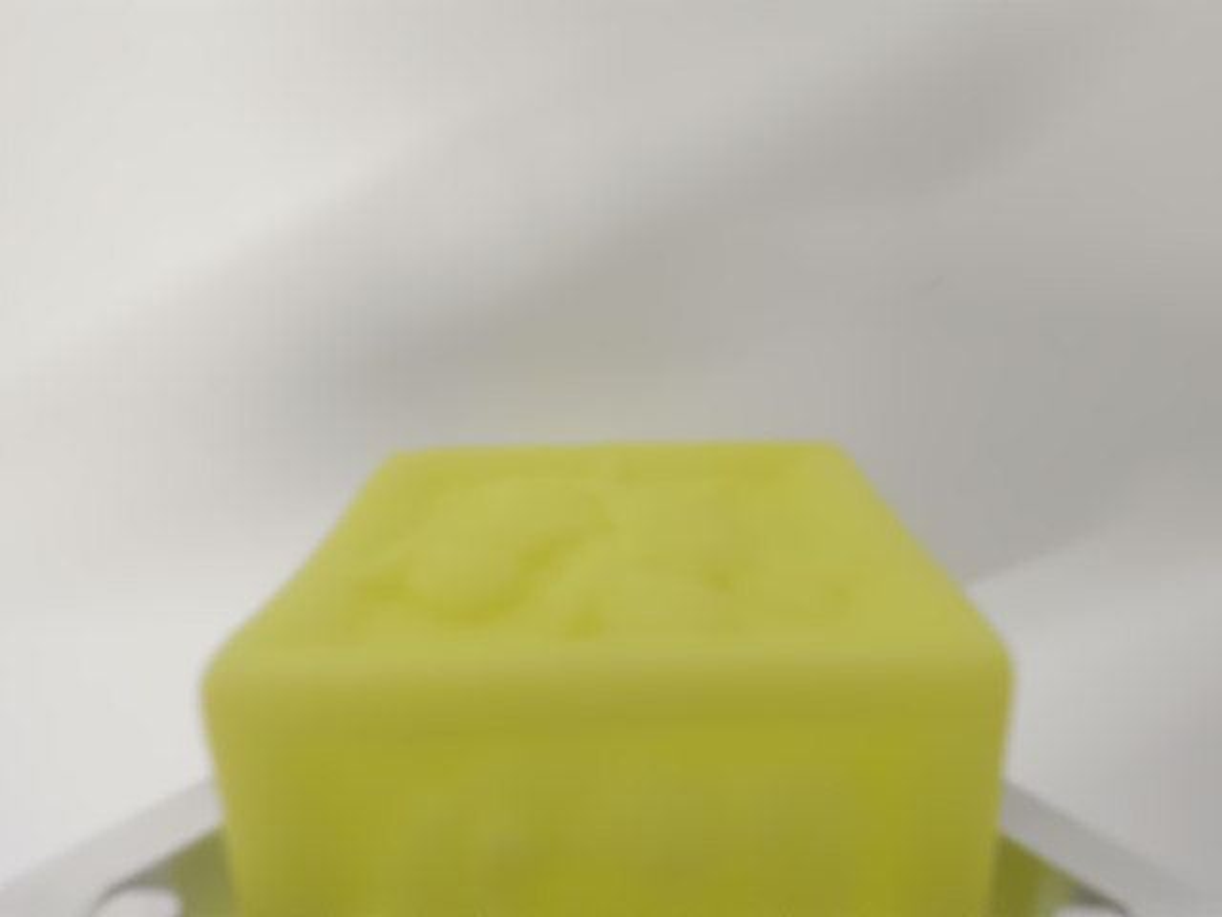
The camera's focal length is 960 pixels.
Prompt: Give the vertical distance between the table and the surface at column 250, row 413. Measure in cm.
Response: 0

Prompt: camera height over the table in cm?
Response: 15

